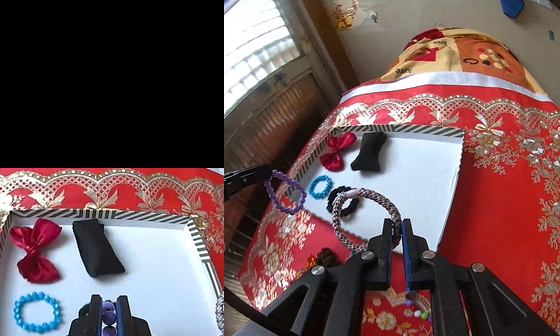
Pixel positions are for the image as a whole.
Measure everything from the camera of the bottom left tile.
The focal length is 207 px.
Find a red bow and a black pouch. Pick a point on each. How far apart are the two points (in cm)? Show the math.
Red bow: pixel (36, 250), depth ~ 29.4 cm
Black pouch: pixel (96, 248), depth ~ 29.7 cm
Difference across the image ~ 9.0 cm
Depth difference = 29.7 - 29.4 = 0.3 cm
Distance = sqrt(difference across the image**2 + depth difference**2) = sqrt(9.0**2 + 0.3**2) = 9.0 cm
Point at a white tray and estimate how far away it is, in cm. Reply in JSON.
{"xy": [160, 275], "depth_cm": 32.1}
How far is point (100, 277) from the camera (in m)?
0.304
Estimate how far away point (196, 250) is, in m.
0.346
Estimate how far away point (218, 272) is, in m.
0.344
